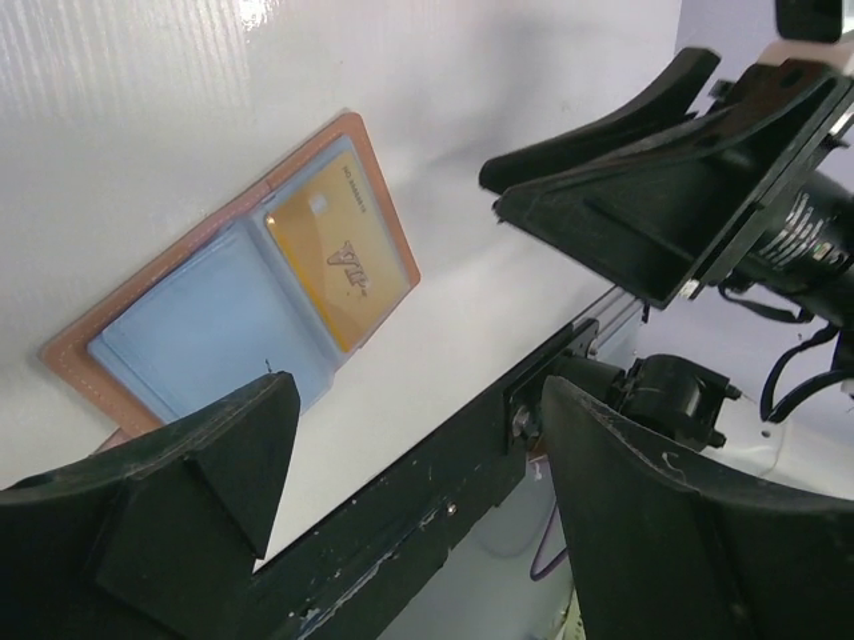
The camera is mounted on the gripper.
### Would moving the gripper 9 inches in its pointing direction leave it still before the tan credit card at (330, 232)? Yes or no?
no

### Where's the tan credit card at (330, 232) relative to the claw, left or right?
left

